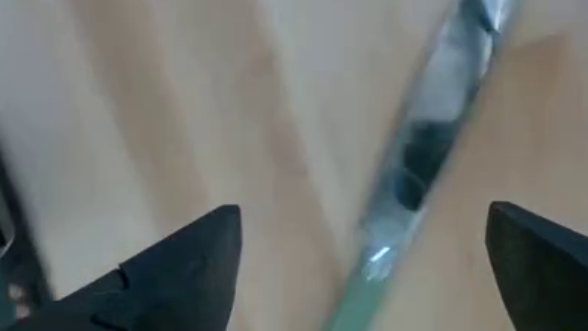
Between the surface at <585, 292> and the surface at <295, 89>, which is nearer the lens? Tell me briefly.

The surface at <585, 292> is nearer the lens.

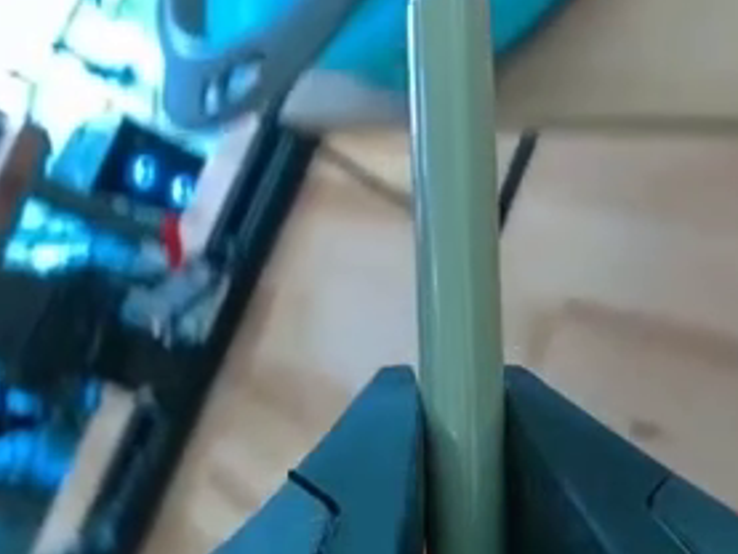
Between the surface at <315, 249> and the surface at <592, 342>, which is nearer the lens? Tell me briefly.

The surface at <592, 342> is nearer the lens.

